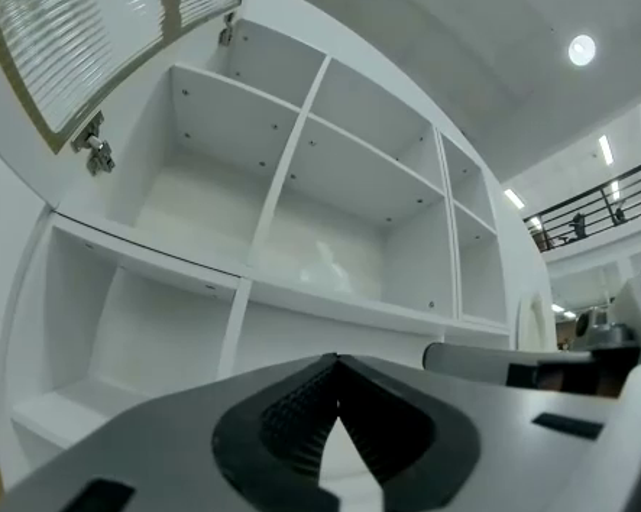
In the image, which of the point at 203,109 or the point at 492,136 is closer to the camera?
the point at 203,109

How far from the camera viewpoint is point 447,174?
1.817 ft

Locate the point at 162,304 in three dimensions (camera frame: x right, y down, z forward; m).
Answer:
(-0.332, 0.104, 0.408)

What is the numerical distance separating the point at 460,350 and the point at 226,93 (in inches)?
20.44

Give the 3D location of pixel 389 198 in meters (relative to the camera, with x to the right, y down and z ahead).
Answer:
(0.190, -0.157, 0.568)

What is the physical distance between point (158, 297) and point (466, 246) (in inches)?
36.67

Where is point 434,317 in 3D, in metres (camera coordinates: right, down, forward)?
(0.217, 0.120, 0.380)

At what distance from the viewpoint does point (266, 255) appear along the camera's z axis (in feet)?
1.76

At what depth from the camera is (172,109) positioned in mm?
384

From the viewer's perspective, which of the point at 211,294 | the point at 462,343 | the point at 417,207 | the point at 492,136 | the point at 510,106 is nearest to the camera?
the point at 211,294

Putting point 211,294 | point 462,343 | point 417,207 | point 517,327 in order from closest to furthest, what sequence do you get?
point 211,294 < point 417,207 < point 462,343 < point 517,327

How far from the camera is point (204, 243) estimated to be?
482mm

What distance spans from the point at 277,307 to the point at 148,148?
1.500 ft

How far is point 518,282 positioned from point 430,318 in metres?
1.38

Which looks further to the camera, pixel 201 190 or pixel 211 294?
pixel 201 190

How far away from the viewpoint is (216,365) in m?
0.42

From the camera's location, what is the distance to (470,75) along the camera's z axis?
2.77 metres

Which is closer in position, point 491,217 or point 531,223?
point 491,217

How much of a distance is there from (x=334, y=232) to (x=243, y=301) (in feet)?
1.38

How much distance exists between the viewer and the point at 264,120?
404 millimetres

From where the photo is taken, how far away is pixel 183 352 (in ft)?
1.32

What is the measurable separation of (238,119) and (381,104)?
465 millimetres

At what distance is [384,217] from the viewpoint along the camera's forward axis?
2.175ft
